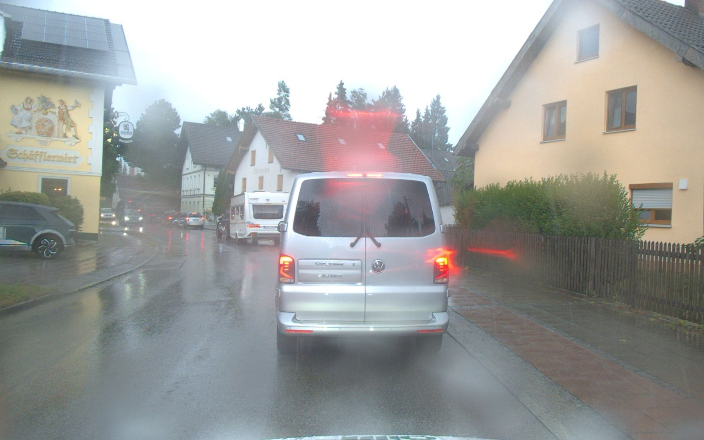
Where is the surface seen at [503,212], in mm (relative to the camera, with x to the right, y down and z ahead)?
(3639, -96, 14813)

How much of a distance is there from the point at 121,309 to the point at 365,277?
595 cm

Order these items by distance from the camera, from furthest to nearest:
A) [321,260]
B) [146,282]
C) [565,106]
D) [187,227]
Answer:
[187,227] → [565,106] → [146,282] → [321,260]

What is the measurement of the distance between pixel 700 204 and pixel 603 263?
631 cm

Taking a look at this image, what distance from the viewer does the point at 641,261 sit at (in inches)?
363

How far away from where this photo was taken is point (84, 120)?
25.6 m

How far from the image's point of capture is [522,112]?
20.7m

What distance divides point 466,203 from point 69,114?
58.8 ft

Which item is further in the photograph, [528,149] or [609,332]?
[528,149]

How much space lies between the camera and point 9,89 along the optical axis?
24.3 m

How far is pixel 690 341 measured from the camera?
703cm

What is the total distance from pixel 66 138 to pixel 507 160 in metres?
18.3

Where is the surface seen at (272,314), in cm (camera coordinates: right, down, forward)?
(-84, 92, 584)

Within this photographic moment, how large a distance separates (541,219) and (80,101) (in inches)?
819

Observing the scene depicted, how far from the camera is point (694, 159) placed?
15.0m

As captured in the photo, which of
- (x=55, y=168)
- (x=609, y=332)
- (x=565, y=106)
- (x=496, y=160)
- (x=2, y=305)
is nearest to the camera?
(x=609, y=332)

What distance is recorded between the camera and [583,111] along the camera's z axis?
1826 cm

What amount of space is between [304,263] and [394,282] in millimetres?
923

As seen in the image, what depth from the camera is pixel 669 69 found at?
1571 cm

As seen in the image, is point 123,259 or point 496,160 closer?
point 123,259

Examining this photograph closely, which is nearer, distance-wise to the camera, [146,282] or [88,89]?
[146,282]

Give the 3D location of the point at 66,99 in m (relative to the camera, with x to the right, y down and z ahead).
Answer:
(-12.42, -4.73, 25.24)

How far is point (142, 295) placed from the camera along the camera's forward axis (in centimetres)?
1153
